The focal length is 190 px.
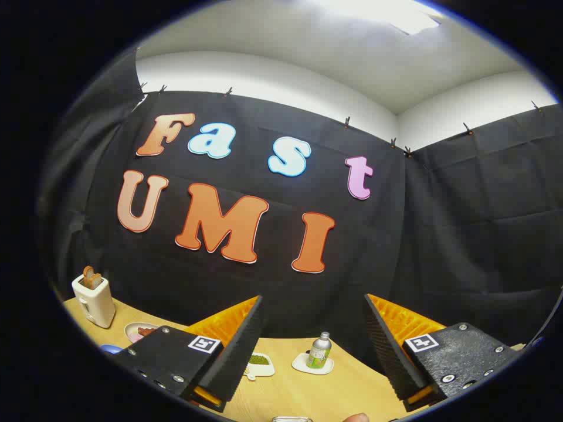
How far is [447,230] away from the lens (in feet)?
2.134

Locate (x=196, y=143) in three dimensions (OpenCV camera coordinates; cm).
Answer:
(-41.9, -36.3, 80.5)

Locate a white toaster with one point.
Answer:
(93,300)

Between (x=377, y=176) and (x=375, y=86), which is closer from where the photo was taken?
(x=377, y=176)

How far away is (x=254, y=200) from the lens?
2.645 ft

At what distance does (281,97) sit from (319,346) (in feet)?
6.254

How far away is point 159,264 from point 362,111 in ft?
7.181

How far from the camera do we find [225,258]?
0.744 meters

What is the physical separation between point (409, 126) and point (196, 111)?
200.9cm

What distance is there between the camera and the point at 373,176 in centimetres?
95.9

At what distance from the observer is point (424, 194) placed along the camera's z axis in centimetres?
84.0

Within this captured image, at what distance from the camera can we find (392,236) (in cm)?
90.8

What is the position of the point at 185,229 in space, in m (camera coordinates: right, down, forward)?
(-0.407, 0.082, 0.731)

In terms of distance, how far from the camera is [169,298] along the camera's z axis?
66.4 cm

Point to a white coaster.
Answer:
(302, 363)

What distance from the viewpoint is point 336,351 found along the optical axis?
0.549m

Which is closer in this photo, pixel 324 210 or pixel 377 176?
pixel 324 210

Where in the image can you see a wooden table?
[299,392]

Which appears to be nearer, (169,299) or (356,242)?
(169,299)

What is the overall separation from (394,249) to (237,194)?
0.865 meters
